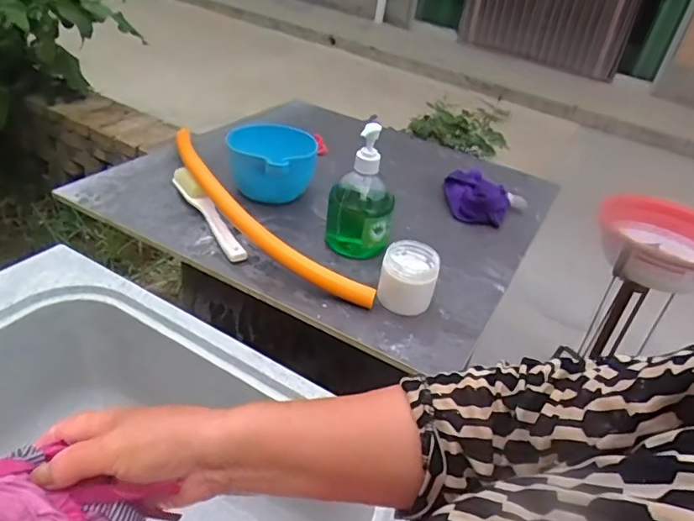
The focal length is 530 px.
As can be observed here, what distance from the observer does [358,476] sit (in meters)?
0.322

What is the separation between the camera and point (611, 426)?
10.09 inches

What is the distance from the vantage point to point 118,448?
304 millimetres

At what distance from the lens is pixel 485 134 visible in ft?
5.558

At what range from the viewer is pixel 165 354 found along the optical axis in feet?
2.071

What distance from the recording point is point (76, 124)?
209.1cm

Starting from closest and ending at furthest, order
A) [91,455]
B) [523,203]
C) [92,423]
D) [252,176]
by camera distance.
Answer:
[91,455] → [92,423] → [252,176] → [523,203]

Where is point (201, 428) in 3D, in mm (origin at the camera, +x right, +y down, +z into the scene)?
(-85, 98, 310)

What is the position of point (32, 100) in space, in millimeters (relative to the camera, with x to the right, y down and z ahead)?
(-1362, -693, 2294)

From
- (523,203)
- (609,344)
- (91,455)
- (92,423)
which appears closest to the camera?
(91,455)

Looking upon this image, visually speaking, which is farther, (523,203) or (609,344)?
(609,344)

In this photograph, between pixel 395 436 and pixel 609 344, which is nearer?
pixel 395 436

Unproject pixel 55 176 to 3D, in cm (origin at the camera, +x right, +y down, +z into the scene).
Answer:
(-136.0, -39.4, 247.5)

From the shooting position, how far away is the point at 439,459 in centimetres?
32.0

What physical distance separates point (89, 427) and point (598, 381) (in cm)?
31.0

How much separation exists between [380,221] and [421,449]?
395 millimetres

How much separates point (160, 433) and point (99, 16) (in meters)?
2.208

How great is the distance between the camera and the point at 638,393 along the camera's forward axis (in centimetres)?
24.9

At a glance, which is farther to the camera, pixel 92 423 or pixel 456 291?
pixel 456 291

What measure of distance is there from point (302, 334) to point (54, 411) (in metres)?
0.335

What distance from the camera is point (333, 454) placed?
32.0cm

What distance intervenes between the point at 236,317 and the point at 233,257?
0.360 ft

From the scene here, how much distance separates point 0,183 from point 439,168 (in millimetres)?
1964
